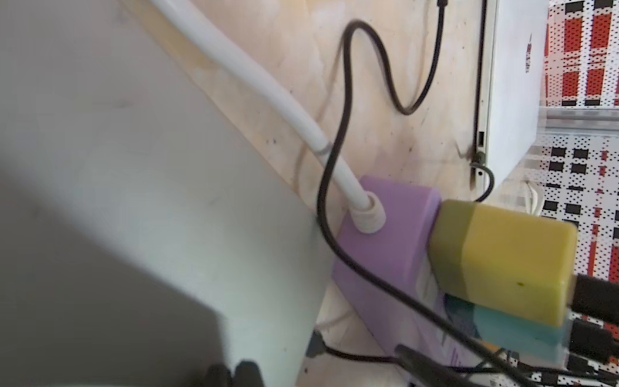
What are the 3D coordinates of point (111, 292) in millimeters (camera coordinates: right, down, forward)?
(-37, 18, 70)

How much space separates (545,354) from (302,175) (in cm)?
13.7

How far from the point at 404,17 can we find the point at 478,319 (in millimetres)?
140

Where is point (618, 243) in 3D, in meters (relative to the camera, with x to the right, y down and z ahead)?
(0.505, 0.073, 0.801)

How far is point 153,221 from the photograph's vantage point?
0.248 ft

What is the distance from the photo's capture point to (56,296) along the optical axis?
0.199 feet

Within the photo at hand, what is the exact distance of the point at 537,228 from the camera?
167mm

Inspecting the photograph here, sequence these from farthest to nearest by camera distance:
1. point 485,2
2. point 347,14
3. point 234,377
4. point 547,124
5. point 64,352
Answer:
point 547,124
point 485,2
point 347,14
point 234,377
point 64,352

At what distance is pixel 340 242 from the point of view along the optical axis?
0.577ft

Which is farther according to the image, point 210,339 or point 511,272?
point 511,272

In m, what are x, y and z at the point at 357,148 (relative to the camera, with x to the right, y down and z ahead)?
(0.020, -0.019, 0.183)

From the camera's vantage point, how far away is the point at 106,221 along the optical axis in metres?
0.066

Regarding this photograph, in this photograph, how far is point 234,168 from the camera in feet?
0.310

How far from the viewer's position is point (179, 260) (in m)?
0.083

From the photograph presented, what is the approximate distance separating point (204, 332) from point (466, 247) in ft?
0.373

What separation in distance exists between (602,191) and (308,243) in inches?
34.22

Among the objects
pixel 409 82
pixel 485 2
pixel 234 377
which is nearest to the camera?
pixel 234 377

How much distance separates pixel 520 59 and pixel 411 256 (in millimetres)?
333

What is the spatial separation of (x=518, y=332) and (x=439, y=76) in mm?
143

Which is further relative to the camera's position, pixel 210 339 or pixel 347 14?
pixel 347 14

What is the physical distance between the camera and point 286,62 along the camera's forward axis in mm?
129

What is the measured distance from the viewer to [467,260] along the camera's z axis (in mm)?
170

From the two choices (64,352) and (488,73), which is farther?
(488,73)
